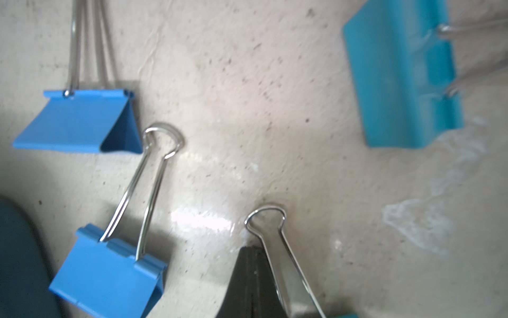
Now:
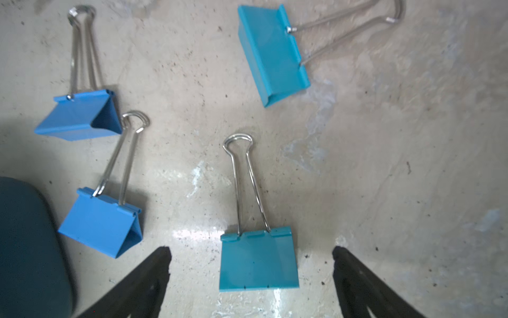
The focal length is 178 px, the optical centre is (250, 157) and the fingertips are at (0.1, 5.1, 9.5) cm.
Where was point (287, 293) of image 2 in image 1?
out of view
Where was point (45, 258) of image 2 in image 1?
[31, 310]
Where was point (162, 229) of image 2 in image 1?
[192, 286]
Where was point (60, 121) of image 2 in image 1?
[53, 130]
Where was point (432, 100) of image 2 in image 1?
out of view
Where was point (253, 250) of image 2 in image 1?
out of view
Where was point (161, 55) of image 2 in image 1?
[209, 45]
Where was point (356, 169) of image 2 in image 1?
[497, 255]
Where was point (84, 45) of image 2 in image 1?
[91, 15]
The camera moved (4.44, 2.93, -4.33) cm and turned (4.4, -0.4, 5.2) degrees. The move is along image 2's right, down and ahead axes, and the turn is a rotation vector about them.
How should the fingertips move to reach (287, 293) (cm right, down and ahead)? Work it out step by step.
Match in image 1: out of view, so can't triangulate
Estimated depth ≈ 13.1 cm
Right of the camera ≈ 2.7 cm
Down from the camera ≈ 9.3 cm
Offset = (right, down, depth) - fingertips = (2.7, 9.3, 13.1) - (0.1, 5.1, 9.5) = (2.6, 4.2, 3.6) cm
Between the fingers? no
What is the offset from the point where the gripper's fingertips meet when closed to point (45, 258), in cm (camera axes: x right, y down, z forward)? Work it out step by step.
Match in image 1: (31, 310)
Lens distortion: small
With the camera's turn undone = (31, 310) rotated by (-4.4, 0.4, -5.2) degrees = (34, 355)
Disparity in y = 355 - 258 = 97 px
Pixels from centre = 355 - 157 = 198 px
Depth = (focal length * move down - pixels from centre * move ahead) / disparity = (178 * 2.93 - 198 * (-4.33)) / 97 = (521.54 - (-857.34)) / 97 = 1378.88 / 97 = 14.2 cm
Right of the camera ≈ -16.5 cm
Down from the camera ≈ 7.5 cm
Offset = (right, down, depth) - fingertips = (-16.5, 7.5, 14.2) - (0.1, 5.1, 9.5) = (-16.6, 2.4, 4.7) cm
Between the fingers? no
